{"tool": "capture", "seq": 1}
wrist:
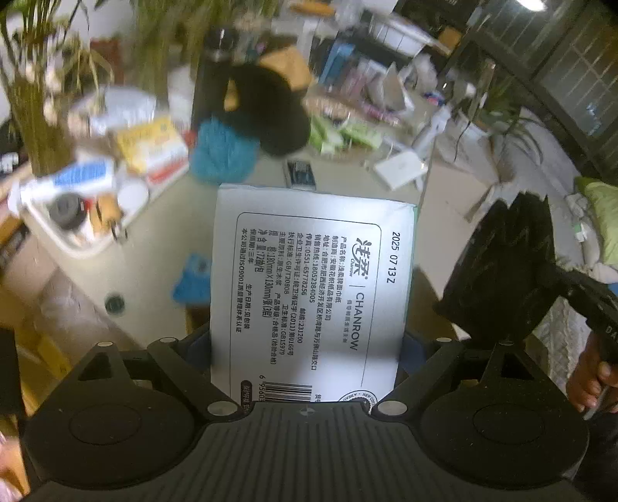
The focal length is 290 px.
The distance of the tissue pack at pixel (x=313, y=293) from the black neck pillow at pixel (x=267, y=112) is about 45 cm.
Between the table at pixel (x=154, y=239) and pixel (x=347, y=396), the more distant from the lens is the table at pixel (x=154, y=239).
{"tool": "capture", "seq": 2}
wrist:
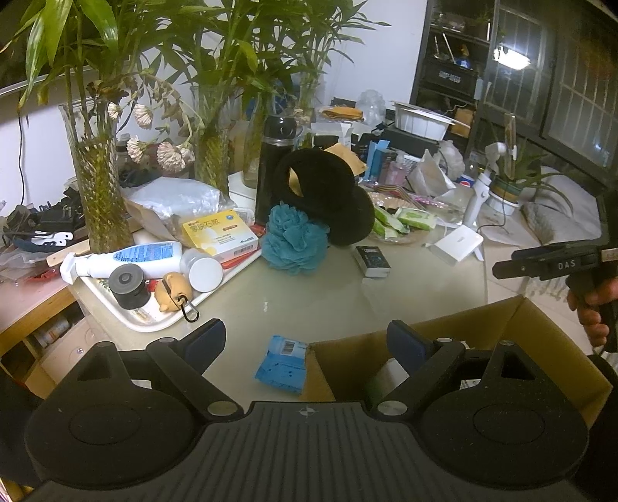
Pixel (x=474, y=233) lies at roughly 65 cm from the camera.
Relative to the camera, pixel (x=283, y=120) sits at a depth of 47 cm.
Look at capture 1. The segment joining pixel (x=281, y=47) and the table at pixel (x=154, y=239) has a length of 61 cm.
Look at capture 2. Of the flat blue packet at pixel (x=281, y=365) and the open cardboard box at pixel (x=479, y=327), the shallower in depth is the open cardboard box.
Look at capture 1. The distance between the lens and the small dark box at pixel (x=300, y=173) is 51 cm.
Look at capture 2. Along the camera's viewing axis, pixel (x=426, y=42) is 107 cm out.
